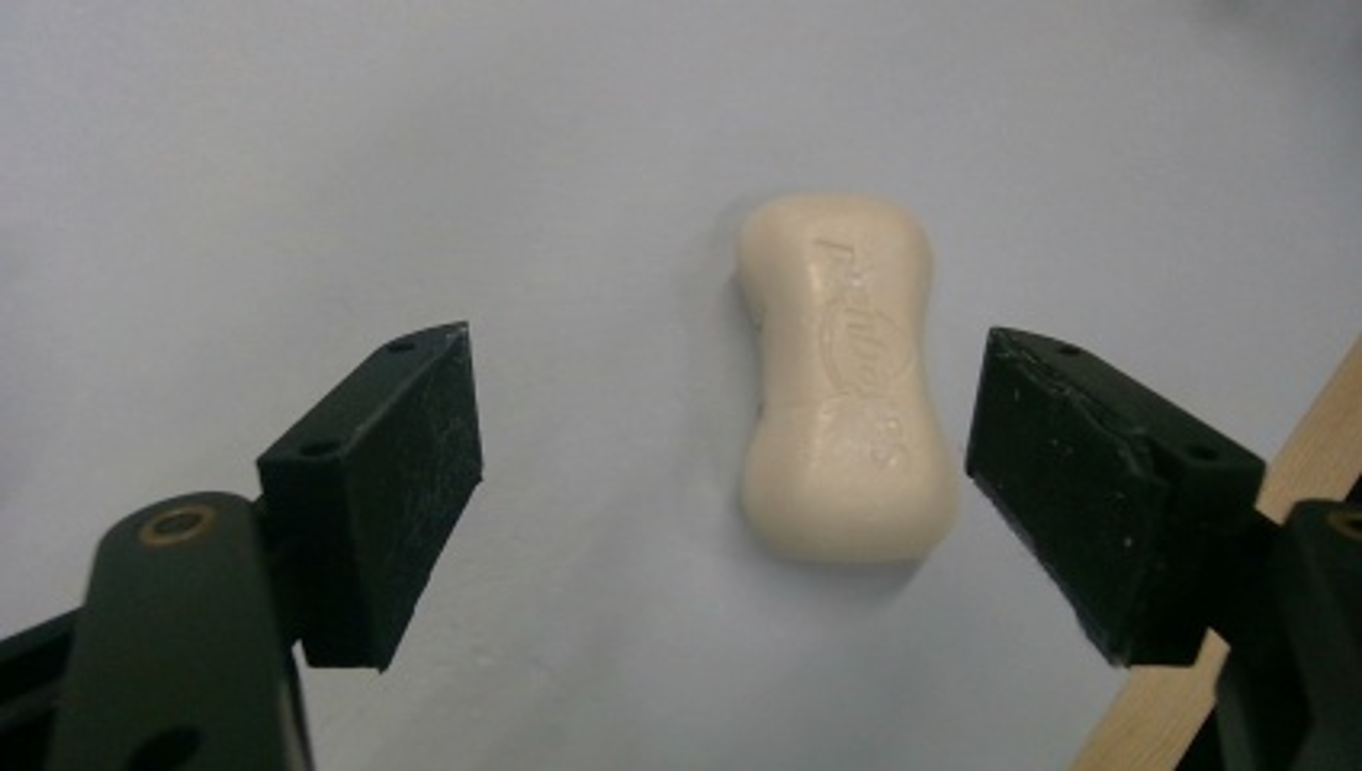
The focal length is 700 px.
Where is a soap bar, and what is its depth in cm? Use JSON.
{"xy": [849, 473], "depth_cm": 15.3}
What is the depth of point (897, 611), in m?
0.18
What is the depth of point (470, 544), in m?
0.17
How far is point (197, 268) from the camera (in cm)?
18.5
